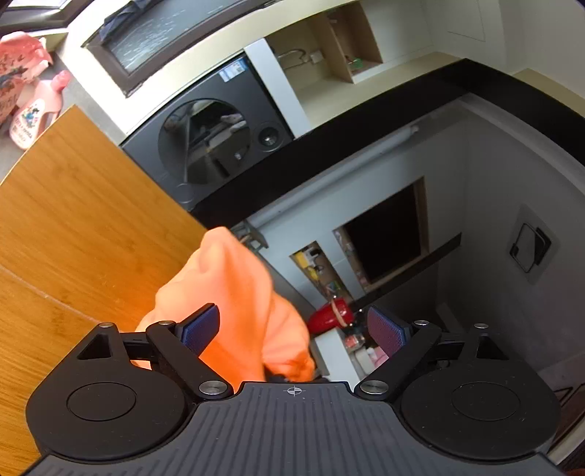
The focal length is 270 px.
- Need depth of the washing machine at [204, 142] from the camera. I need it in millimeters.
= 1432
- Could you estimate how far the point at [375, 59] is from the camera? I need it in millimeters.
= 1787
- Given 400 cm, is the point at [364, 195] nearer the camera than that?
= Yep
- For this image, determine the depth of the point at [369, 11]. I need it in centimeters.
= 142.0
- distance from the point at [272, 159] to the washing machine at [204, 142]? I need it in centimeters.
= 44.5
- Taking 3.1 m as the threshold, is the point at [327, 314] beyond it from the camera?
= Nope
